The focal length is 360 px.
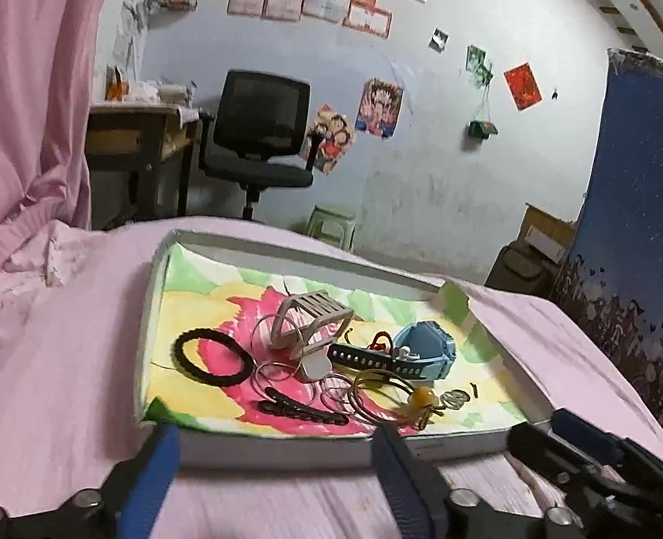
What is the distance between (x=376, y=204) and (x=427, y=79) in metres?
0.92

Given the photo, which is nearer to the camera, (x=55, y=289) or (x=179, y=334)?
(x=179, y=334)

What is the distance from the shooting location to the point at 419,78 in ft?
6.46

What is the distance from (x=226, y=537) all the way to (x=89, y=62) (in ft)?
3.20

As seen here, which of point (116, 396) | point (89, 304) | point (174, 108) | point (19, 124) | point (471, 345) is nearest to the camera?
point (116, 396)

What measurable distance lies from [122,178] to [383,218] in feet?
5.23

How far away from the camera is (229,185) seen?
1959 millimetres

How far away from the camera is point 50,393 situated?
14.6 cm

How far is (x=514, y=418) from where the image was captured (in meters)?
0.28

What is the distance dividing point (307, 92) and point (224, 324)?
1759mm

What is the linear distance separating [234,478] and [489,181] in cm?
265.6

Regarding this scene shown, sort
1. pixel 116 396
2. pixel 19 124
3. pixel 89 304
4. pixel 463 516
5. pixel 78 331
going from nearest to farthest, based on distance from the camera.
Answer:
1. pixel 463 516
2. pixel 116 396
3. pixel 78 331
4. pixel 89 304
5. pixel 19 124

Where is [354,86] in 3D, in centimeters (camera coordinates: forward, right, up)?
(191.1, 17.3, 109.5)

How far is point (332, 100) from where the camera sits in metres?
1.92

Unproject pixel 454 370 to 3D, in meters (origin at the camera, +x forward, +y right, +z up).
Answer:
(0.329, 0.125, -0.095)

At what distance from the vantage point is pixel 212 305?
28.0 cm

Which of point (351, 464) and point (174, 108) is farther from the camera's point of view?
point (174, 108)

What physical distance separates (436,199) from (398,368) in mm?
2255

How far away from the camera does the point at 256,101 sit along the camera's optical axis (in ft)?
5.40

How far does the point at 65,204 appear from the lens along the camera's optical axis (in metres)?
0.67

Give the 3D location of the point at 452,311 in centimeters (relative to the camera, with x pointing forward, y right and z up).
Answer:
(42.7, 15.3, -4.7)

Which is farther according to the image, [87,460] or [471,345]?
[471,345]

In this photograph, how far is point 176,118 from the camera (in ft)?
2.55
